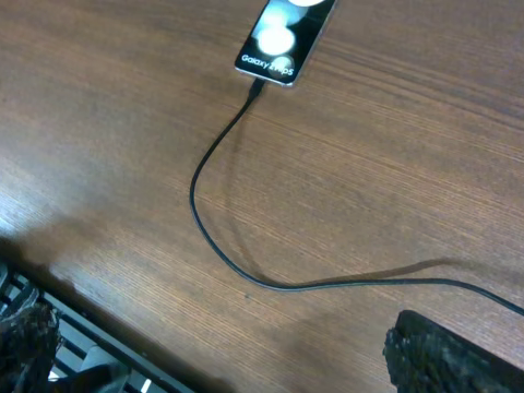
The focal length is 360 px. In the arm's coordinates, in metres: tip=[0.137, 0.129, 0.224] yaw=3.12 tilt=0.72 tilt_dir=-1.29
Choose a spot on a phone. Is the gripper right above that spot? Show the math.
Phone: pixel (278, 45)
Spot straight below the gripper: (292, 299)
Offset right in the picture ≈ -0.005 m
Offset up in the picture ≈ 0.258 m
Picture right, in the arm's axes = (cos(yaw), sin(yaw)) = (cos(3.12), sin(3.12)) = (-1.000, 0.022)
Picture up, in the arm's axes = (-sin(yaw), cos(yaw)) = (-0.022, -1.000)
Move = offset right · picture right + offset up · picture up = -0.005 · (-1.000, 0.022) + 0.258 · (-0.022, -1.000) = (-0.001, -0.258) m
Target = tip + move = (0.137, 0.129) + (-0.001, -0.258) = (0.136, -0.129) m
Length of the move = √((-0.001)² + (-0.258)²) = 0.258 m
Lined up (within 0.02 m)? 0.258 ≥ 0.02, so no
